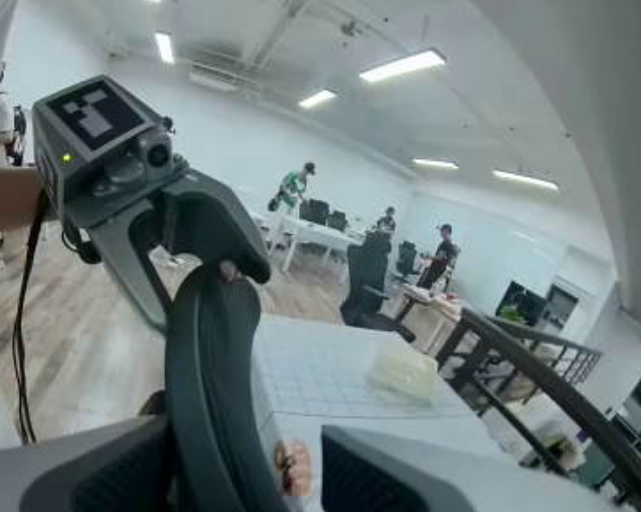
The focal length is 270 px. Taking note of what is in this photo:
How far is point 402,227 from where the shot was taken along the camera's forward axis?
686.0 centimetres

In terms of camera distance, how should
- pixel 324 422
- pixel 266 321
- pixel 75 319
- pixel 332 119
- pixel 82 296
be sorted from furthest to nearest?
pixel 332 119, pixel 82 296, pixel 75 319, pixel 266 321, pixel 324 422

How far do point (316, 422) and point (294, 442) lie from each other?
0.297ft

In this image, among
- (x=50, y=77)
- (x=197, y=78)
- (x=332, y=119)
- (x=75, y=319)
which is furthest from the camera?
(x=332, y=119)

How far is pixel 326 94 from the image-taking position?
13.327 feet

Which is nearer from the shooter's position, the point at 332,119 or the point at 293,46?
the point at 293,46

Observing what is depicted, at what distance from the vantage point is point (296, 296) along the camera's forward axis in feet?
10.652

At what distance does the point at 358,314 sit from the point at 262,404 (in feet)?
5.410

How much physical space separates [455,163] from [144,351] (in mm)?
6210

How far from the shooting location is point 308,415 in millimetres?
563

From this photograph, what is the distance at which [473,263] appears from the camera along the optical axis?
5239mm

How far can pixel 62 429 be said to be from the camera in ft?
2.145

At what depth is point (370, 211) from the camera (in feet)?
21.128

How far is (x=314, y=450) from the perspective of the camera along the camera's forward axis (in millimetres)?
471

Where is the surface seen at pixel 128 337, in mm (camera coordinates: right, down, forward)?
(-1231, 517, 1382)

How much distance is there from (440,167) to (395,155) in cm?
107.7

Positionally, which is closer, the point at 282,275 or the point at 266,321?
the point at 266,321

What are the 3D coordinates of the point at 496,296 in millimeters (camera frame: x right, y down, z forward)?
(3230, 646, 4673)

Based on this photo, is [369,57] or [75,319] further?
[369,57]

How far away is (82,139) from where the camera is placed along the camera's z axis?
0.129 meters

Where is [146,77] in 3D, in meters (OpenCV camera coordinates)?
(-3.184, -3.736, 4.151)

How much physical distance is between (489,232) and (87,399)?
625.2 cm

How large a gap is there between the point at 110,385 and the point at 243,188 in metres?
4.841
